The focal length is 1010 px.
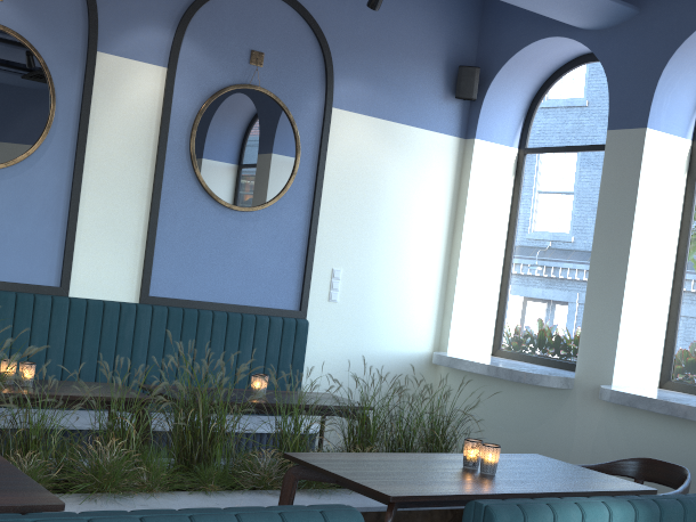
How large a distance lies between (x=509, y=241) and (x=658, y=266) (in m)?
1.60

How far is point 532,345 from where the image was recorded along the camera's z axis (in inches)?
311

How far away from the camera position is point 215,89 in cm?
674

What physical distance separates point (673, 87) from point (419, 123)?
189 cm

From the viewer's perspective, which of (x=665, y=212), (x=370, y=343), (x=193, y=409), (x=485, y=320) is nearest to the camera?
(x=193, y=409)

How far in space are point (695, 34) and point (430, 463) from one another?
3.68m

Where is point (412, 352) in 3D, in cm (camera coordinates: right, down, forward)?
(50, 71, 787)

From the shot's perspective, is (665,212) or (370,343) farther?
(370,343)

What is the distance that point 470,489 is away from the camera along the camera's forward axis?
374 centimetres

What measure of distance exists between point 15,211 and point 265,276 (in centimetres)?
180

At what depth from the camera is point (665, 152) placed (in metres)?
6.78

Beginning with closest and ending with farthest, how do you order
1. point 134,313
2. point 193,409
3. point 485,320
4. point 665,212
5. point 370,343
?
1. point 193,409
2. point 134,313
3. point 665,212
4. point 370,343
5. point 485,320

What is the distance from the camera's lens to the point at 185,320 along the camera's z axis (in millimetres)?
6621

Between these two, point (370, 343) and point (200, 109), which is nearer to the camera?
point (200, 109)

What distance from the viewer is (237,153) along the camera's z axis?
6.86 m

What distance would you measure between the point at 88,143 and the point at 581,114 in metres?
3.72

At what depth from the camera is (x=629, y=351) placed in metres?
6.70

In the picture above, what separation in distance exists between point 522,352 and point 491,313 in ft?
1.37

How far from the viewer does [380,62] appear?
24.7 ft

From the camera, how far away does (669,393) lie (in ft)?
21.3

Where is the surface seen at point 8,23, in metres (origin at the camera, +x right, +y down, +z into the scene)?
(-1.99, -1.40, 5.93)

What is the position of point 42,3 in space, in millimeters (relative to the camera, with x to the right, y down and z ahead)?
(-1823, -1535, 6043)

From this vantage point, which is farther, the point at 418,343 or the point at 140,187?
the point at 418,343
